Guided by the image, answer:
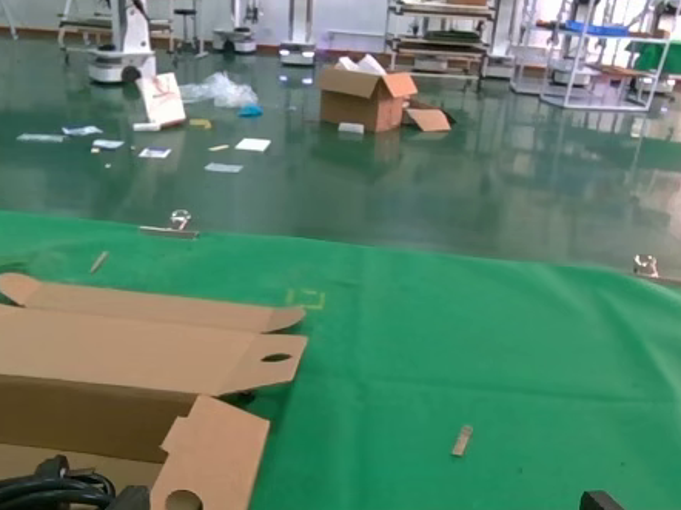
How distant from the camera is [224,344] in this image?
52.1 centimetres

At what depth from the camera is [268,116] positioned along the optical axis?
4467 mm

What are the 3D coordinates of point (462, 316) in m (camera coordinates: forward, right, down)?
(0.644, 0.129, 0.065)

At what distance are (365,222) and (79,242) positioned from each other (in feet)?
7.312

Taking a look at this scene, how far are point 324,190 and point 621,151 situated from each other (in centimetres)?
218.8

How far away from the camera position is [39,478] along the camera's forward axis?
352 mm

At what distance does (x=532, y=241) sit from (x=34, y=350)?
102.77 inches

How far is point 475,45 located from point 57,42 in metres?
4.220

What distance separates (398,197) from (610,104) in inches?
114.70

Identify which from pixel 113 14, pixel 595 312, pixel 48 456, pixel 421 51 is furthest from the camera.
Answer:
pixel 421 51

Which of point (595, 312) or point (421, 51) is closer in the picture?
point (595, 312)

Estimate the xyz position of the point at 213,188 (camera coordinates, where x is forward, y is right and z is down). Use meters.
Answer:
(3.129, -0.663, -0.345)

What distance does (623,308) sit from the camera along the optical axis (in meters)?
0.677

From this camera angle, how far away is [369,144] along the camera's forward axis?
4.024 metres

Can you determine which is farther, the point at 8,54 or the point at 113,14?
the point at 8,54

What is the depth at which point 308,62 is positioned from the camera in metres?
6.150

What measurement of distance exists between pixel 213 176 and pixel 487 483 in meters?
3.022

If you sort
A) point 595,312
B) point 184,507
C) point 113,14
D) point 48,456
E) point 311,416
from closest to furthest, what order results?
point 184,507 → point 48,456 → point 311,416 → point 595,312 → point 113,14

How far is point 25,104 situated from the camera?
13.864 feet

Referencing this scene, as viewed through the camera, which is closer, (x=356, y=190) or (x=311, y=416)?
(x=311, y=416)

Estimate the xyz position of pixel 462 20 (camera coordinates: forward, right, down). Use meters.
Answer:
(5.602, 1.139, -2.185)

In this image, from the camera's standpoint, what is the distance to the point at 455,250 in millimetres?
2696

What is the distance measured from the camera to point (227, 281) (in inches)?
26.58
